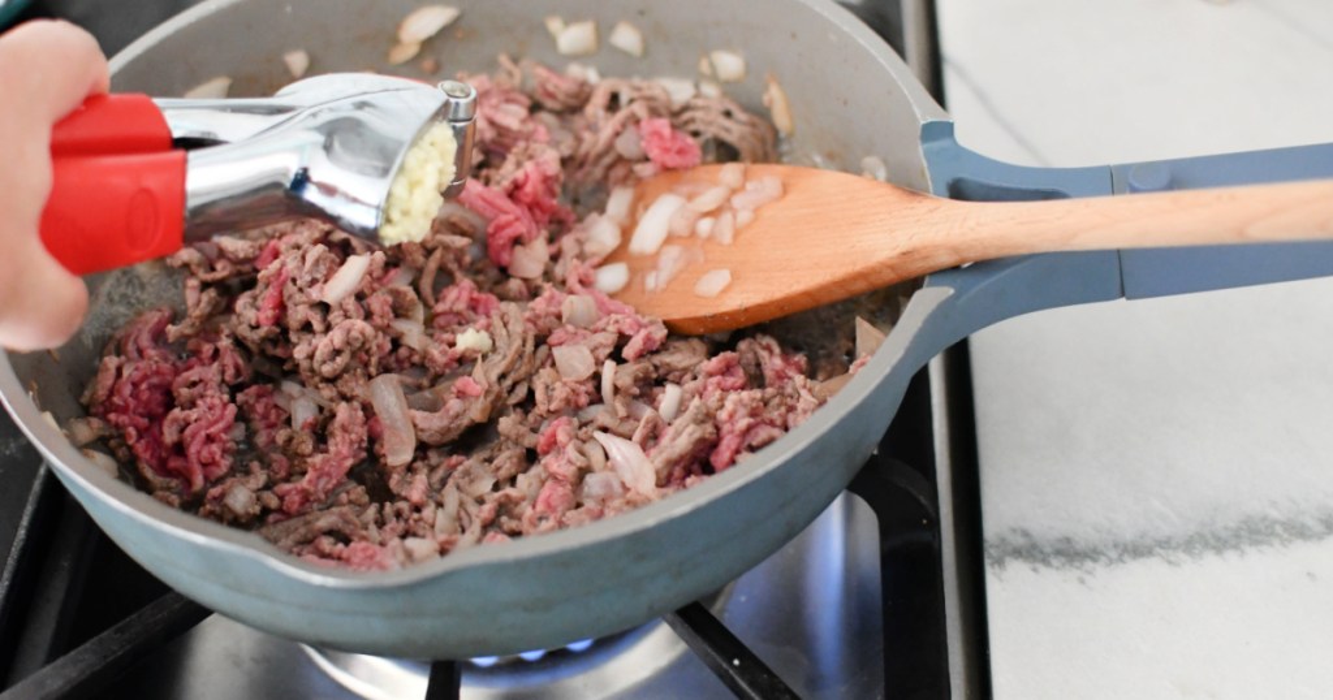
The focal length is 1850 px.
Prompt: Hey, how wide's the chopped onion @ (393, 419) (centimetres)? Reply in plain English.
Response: Edge to edge, the chopped onion @ (393, 419) spans 0.9 cm.

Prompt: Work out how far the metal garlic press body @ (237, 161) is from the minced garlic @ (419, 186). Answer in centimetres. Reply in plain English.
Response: The vector from the metal garlic press body @ (237, 161) to the minced garlic @ (419, 186) has a length of 4.8 cm.

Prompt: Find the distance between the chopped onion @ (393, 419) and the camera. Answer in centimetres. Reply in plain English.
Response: The picture puts the chopped onion @ (393, 419) at a depth of 54.7 cm.

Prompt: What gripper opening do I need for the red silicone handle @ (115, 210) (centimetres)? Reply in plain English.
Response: The red silicone handle @ (115, 210) has a width of 2.7 cm.

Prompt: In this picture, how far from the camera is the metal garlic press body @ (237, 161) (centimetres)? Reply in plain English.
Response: The depth at the metal garlic press body @ (237, 161) is 44.4 cm.

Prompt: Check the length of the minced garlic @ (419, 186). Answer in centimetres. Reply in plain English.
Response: The estimate for the length of the minced garlic @ (419, 186) is 3.4 cm.

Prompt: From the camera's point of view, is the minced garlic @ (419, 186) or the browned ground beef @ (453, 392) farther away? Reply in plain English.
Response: From the camera's viewpoint, the farther of the browned ground beef @ (453, 392) and the minced garlic @ (419, 186) is the browned ground beef.

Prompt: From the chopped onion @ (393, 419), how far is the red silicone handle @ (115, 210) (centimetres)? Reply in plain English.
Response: The estimated distance from the red silicone handle @ (115, 210) to the chopped onion @ (393, 419) is 13.4 cm.

